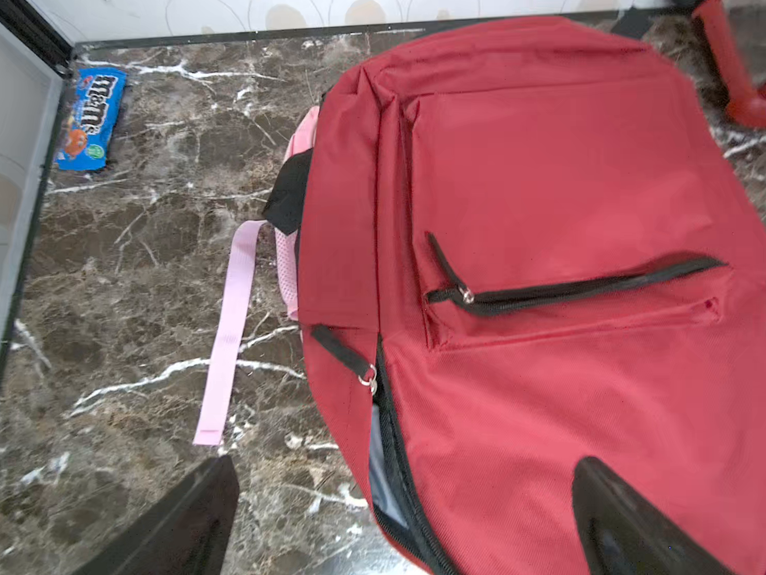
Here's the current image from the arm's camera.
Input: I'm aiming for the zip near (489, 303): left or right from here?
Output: right
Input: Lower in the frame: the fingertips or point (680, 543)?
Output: point (680, 543)
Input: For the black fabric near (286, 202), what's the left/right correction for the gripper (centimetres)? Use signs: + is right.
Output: -9.3
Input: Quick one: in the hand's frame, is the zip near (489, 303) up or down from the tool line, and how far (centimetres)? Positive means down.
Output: 4.0
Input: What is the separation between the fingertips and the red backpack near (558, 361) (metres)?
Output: 0.191
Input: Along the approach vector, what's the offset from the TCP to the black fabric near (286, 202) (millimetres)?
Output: 215
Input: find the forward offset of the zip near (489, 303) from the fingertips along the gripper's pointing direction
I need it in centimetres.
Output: 15.0
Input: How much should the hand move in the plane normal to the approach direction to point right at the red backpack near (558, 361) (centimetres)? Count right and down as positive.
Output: 11.3, 7.6
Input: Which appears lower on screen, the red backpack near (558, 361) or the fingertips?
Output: the fingertips
